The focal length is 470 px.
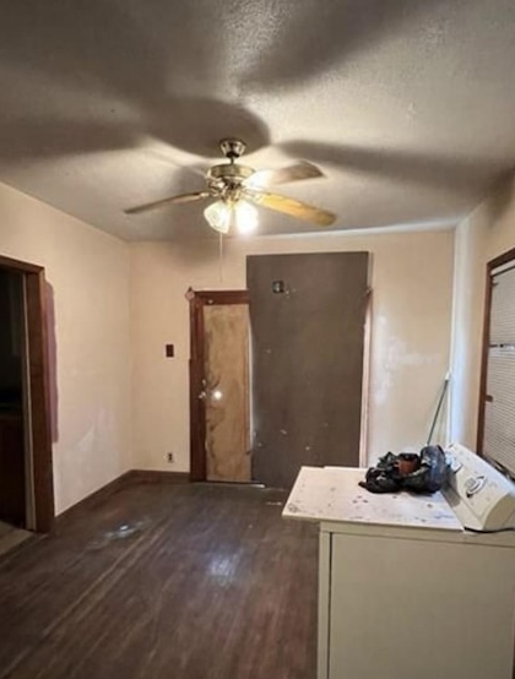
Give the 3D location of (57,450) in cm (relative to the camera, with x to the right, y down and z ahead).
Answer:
(-153, 86, 356)

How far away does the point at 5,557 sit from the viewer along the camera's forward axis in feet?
9.97

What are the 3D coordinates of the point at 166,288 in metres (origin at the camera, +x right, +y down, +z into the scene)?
(-0.91, -0.49, 4.79)

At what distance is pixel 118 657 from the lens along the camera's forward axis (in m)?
2.05

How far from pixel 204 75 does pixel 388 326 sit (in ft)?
10.1

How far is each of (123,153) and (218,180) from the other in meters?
0.52

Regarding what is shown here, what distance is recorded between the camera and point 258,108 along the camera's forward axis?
207 centimetres

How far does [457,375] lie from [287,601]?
2.37m

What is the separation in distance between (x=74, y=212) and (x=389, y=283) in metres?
2.75

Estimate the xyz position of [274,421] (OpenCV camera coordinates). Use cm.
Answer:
(16, 80, 452)

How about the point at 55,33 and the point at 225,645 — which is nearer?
the point at 55,33

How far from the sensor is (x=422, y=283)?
438cm

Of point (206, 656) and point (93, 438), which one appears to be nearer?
point (206, 656)

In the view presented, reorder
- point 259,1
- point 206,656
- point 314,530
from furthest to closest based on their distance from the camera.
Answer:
point 314,530 → point 206,656 → point 259,1

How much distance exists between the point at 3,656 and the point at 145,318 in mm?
3222

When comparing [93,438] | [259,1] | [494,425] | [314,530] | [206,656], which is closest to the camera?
[259,1]

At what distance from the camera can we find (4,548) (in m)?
3.14

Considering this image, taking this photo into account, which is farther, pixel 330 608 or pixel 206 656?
pixel 206 656

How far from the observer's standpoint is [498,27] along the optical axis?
157 centimetres

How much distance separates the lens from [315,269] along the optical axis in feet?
14.8

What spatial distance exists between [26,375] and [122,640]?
200cm

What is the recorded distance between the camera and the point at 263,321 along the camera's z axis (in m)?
4.56

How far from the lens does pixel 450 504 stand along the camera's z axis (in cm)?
163
